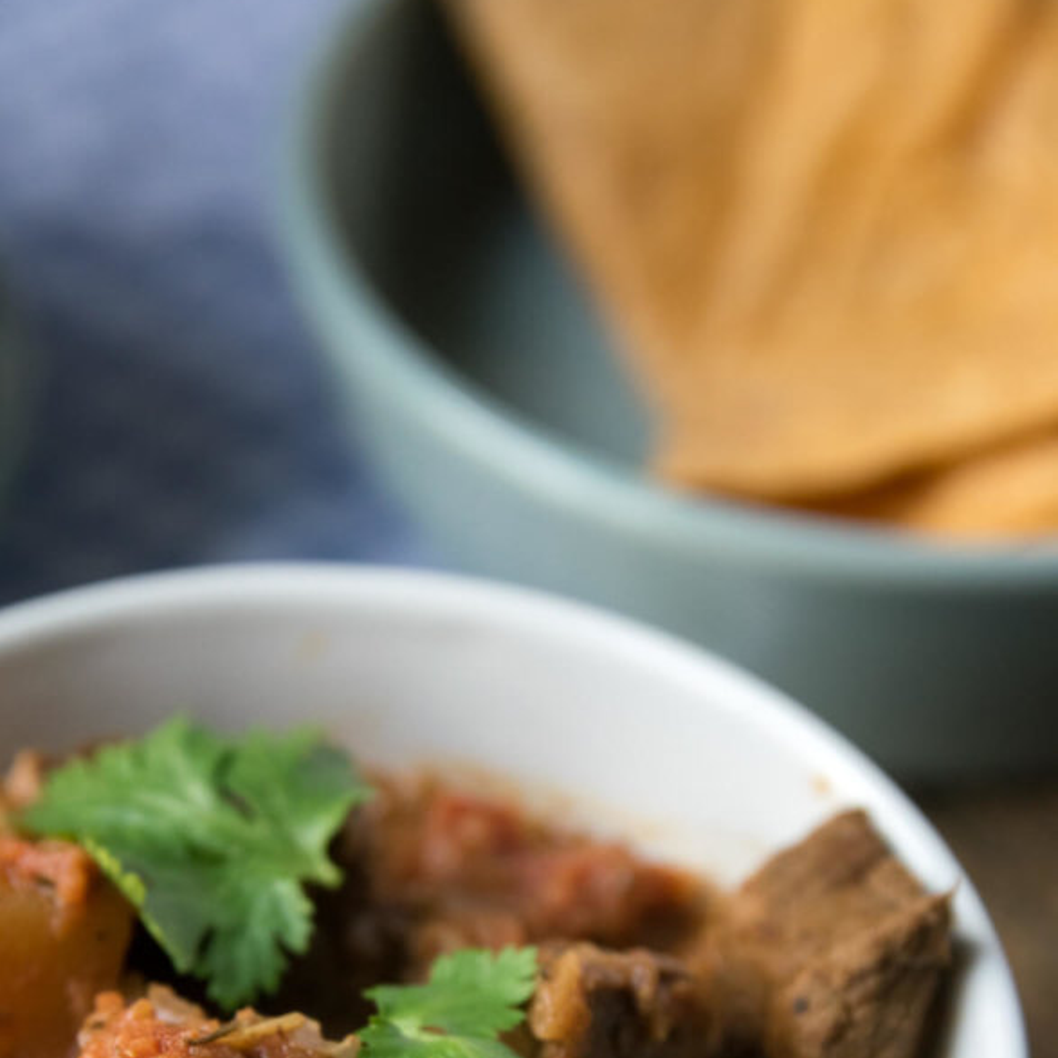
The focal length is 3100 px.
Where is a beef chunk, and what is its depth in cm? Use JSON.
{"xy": [828, 997], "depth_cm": 31.2}
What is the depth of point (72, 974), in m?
0.308
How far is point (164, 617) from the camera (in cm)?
35.2
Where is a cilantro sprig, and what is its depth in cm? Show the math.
Position in the image: (211, 842)
Edges: (56, 772), (334, 885)
Apparent size = sqrt((334 - 56)**2 + (885 - 772)**2) = 300 px
Physical size ~ 3.1 cm
Distance from the camera = focal length * physical size / apparent size = 3100 * 3.1 / 300 = 32.0 cm
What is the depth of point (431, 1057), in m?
0.288
